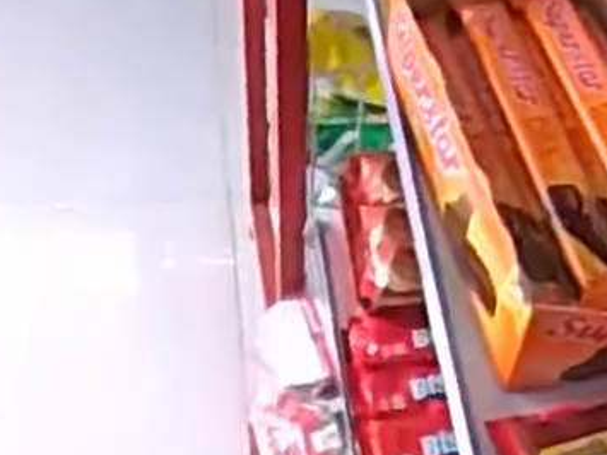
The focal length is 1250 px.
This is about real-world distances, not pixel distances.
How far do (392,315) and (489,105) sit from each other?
1.281 ft

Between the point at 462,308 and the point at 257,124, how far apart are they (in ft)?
3.239

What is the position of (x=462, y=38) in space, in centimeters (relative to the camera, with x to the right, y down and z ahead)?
(7.8, -9.3, 62.1)

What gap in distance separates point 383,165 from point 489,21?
40.7 centimetres

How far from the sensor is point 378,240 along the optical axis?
39.66 inches

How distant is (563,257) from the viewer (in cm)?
52.9

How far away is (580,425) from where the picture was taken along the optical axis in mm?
517

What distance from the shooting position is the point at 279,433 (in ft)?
3.748

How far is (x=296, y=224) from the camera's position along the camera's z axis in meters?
1.169

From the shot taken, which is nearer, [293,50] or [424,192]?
[424,192]

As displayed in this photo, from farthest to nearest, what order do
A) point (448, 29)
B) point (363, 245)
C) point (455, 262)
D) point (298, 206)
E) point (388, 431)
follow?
1. point (298, 206)
2. point (363, 245)
3. point (388, 431)
4. point (448, 29)
5. point (455, 262)

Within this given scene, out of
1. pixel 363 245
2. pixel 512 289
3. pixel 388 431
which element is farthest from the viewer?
pixel 363 245

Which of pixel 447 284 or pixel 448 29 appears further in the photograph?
pixel 448 29

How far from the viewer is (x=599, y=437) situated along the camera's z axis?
20.11 inches

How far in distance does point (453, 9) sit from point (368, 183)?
0.408m

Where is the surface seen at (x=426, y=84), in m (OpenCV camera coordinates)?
(0.056, -0.065, 0.579)

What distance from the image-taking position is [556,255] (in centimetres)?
53.4

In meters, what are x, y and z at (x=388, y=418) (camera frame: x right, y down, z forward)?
(0.062, 0.139, 0.911)

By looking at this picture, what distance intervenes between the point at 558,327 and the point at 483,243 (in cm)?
5.7

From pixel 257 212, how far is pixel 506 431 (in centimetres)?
117.5

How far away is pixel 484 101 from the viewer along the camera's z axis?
1.947 feet

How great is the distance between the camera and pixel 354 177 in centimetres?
103.8
